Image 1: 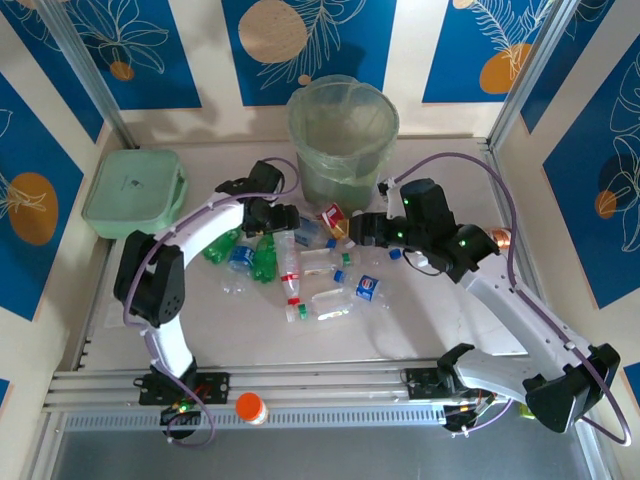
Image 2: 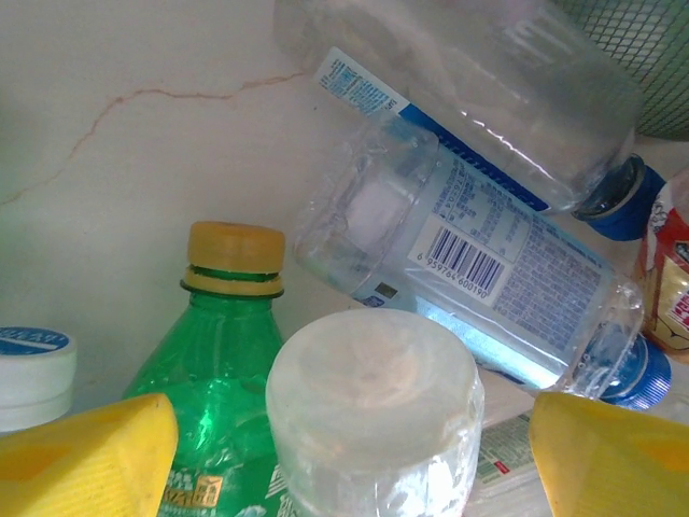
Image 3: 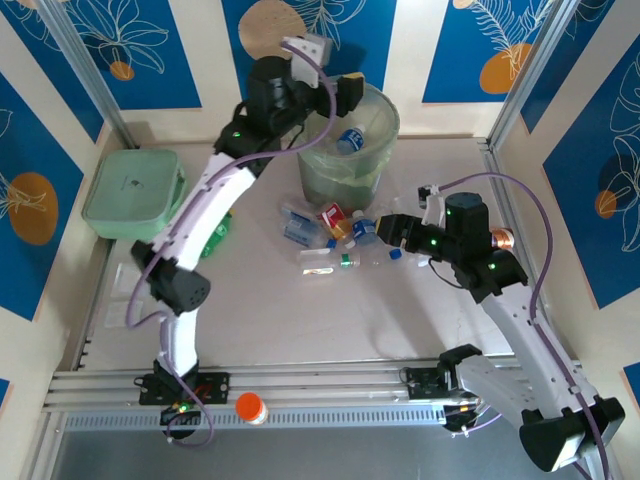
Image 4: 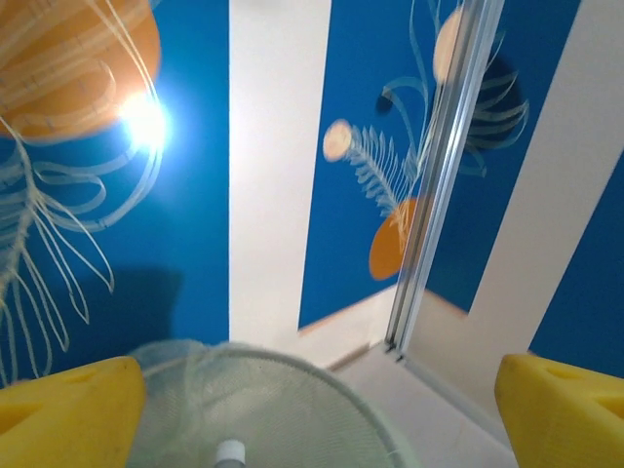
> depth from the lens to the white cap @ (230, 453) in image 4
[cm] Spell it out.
thirty-nine centimetres
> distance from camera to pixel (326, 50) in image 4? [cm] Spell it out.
forty-four centimetres
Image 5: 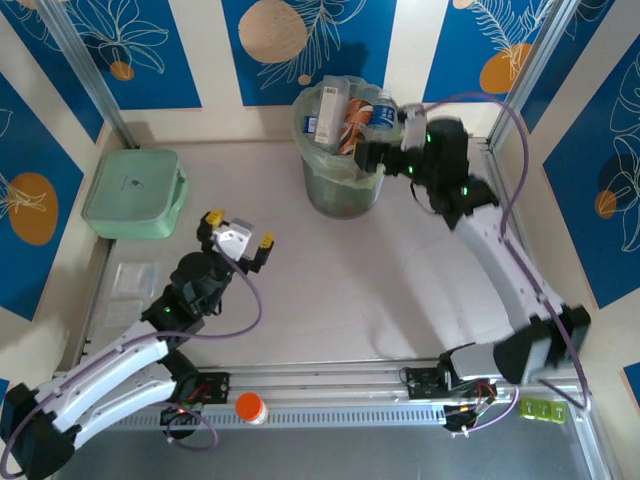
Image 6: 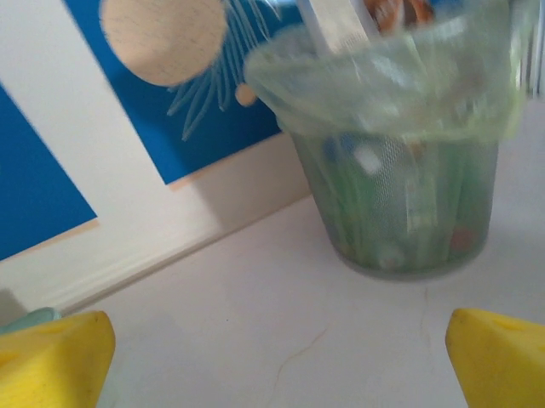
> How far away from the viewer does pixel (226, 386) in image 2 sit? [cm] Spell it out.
twelve centimetres
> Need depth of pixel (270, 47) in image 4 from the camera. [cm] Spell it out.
thirty-nine centimetres
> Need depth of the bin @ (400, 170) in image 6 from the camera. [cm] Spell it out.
thirty-one centimetres
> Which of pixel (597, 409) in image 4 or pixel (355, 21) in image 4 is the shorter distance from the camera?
pixel (597, 409) in image 4
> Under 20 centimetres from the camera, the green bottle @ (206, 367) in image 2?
yep
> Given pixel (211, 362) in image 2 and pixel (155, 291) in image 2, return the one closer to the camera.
pixel (211, 362) in image 2
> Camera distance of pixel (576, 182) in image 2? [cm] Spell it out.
fourteen centimetres
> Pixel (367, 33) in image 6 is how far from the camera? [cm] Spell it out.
twenty-nine centimetres
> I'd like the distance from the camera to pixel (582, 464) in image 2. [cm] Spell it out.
seven centimetres
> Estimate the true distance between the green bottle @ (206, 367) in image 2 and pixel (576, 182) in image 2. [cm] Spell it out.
thirteen centimetres
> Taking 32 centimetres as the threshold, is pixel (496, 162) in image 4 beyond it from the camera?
yep
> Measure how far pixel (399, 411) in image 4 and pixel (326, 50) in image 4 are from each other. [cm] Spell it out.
fifty-eight centimetres
